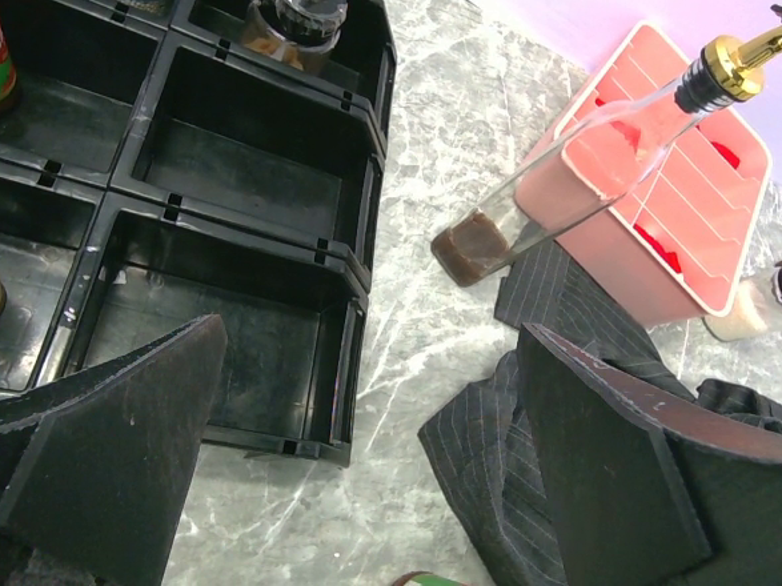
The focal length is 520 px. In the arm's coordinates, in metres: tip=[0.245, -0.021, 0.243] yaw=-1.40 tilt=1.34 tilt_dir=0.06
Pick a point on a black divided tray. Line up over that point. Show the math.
Black divided tray: at (353, 306)
Going straight down, the gripper lands at: (226, 427)
Error right in the image ≈ 0.067 m
Error up in the image ≈ 0.081 m
Image right, in the arm's axes = (cos(yaw), sin(yaw)) = (cos(-1.40), sin(-1.40)) = (0.170, -0.985)
Image up, in the arm's axes = (-sin(yaw), cos(yaw)) = (0.985, 0.170)
Move = error right · image right + error up · image up = 0.067 · (0.170, -0.985) + 0.081 · (0.985, 0.170) = (0.091, -0.052) m
Goal = tip + move = (0.245, -0.021) + (0.091, -0.052) = (0.336, -0.073) m
Distance to move = √(0.091² + (-0.052)²) = 0.105 m
Lined up before moving (within 0.02 m)? 0.105 ≥ 0.02, so no
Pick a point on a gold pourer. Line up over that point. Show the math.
Gold pourer: at (728, 68)
Going straight down, the gripper lands at: (226, 427)
Error right in the image ≈ 0.169 m
Error up in the image ≈ 0.148 m
Image right, in the arm's axes = (cos(yaw), sin(yaw)) = (cos(-1.40), sin(-1.40)) = (0.170, -0.985)
Image up, in the arm's axes = (-sin(yaw), cos(yaw)) = (0.985, 0.170)
Move = error right · image right + error up · image up = 0.169 · (0.170, -0.985) + 0.148 · (0.985, 0.170) = (0.175, -0.141) m
Goal = tip + move = (0.245, -0.021) + (0.175, -0.141) = (0.420, -0.162) m
Distance to move = √(0.175² + (-0.141)²) = 0.225 m
Lined up before moving (within 0.02 m)? 0.225 ≥ 0.02, so no
